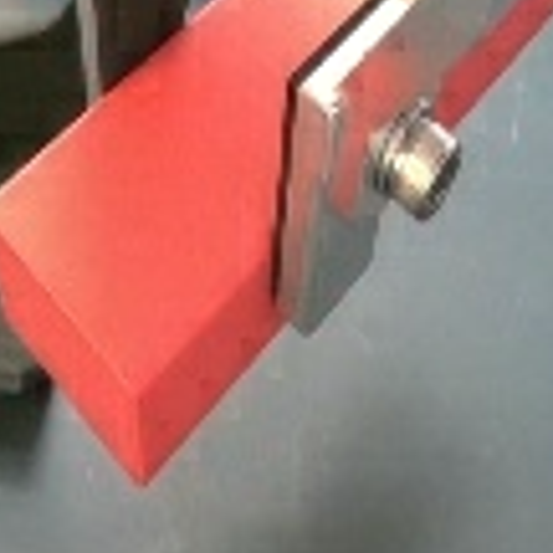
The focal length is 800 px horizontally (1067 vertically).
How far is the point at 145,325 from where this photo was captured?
0.397ft

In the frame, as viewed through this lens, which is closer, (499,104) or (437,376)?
(437,376)

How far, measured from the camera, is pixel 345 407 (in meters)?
0.302

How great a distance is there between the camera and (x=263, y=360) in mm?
309

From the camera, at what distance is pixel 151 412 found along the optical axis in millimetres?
119

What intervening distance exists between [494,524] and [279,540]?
7.5cm

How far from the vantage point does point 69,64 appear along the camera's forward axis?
303 millimetres

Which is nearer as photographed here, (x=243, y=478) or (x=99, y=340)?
(x=99, y=340)

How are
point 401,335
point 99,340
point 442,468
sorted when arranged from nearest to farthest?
point 99,340, point 442,468, point 401,335

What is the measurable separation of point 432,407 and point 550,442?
4.2 cm

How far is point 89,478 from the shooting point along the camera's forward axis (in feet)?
0.920

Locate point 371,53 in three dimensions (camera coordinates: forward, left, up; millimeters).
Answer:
(108, -12, 22)

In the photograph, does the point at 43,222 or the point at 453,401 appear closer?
the point at 43,222

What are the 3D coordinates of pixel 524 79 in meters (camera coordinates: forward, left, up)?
(0.392, -0.115, 0.069)

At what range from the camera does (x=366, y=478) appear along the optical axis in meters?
0.288

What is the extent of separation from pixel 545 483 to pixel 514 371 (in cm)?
3.6

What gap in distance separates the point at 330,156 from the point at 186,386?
3.6 centimetres

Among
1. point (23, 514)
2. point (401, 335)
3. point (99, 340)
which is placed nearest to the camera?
point (99, 340)

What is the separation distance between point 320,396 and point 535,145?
0.143 m

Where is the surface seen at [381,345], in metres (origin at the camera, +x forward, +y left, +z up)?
(0.316, -0.040, -0.020)

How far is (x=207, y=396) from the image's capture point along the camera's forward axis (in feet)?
0.431

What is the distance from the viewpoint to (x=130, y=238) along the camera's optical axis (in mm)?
128

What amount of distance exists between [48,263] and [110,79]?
0.033 m
